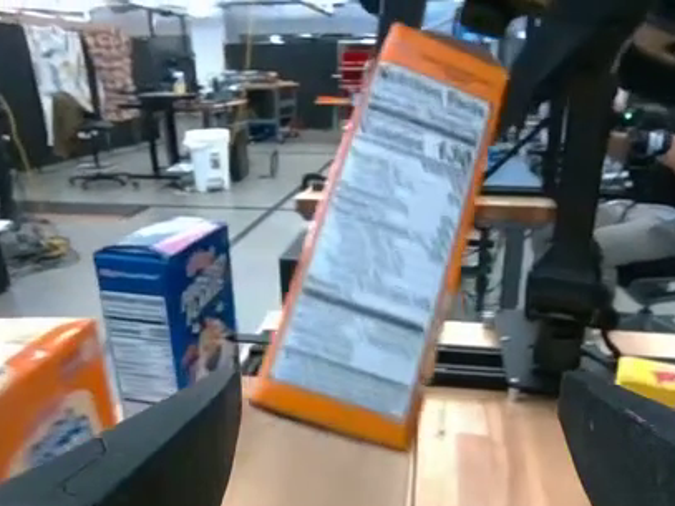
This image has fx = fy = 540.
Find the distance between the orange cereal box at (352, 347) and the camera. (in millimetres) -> approx. 137 millimetres
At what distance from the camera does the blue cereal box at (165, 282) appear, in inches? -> approx. 10.6 inches
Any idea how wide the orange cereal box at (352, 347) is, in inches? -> approx. 1.6 inches
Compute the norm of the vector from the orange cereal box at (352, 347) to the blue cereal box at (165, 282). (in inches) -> approx. 6.4 inches
